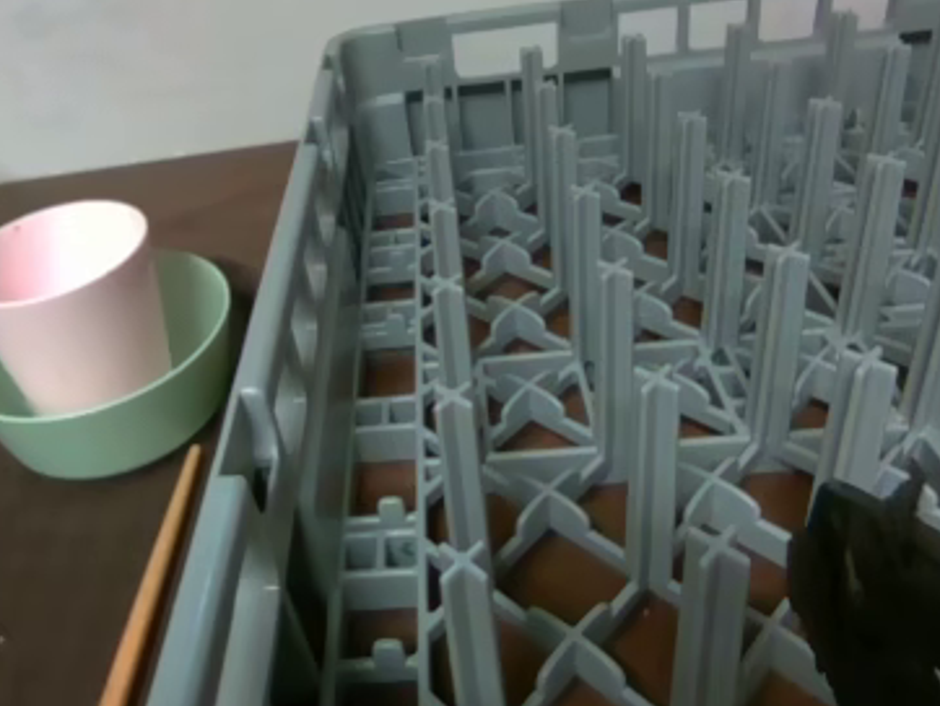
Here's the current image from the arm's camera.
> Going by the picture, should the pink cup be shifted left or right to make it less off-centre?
Right
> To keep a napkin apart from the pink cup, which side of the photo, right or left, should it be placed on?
Right
